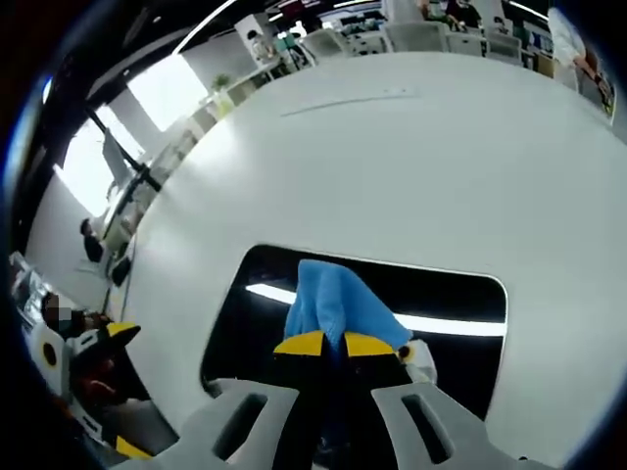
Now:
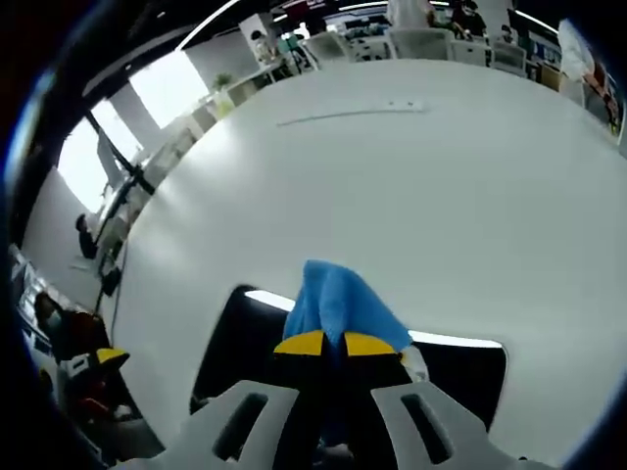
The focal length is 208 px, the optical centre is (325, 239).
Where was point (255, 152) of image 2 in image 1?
[259, 143]
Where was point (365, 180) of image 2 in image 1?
[365, 159]
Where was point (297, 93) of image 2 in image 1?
[297, 88]
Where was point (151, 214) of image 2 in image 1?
[157, 209]
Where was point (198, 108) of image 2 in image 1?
[198, 109]
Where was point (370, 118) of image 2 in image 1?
[368, 107]
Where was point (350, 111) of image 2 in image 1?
[348, 101]
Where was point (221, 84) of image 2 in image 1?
[220, 85]
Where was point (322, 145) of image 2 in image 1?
[323, 132]
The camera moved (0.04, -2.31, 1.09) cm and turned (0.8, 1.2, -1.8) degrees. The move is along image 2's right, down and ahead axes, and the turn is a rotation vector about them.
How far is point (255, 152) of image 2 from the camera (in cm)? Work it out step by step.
In image 1: (259, 143)
Lens distortion: too large to triangulate
Depth ≈ 33.1 cm
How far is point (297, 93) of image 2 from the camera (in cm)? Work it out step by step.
In image 1: (297, 88)
Lens distortion: too large to triangulate
Depth ≈ 50.0 cm
